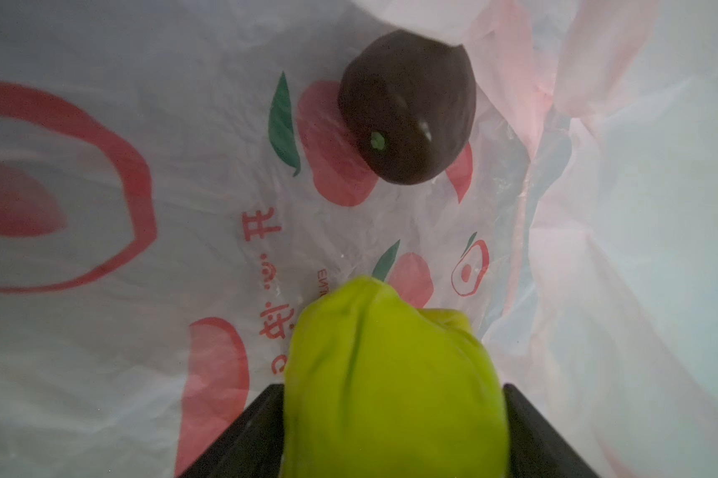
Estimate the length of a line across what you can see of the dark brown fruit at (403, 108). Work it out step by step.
True size ≈ 6.5 cm
Endpoints: (338, 90), (472, 127)
Size in pixels = sqrt((472 - 338)^2 + (127 - 90)^2) = 139 px
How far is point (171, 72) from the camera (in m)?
0.098
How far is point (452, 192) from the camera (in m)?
0.206
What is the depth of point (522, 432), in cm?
7.5
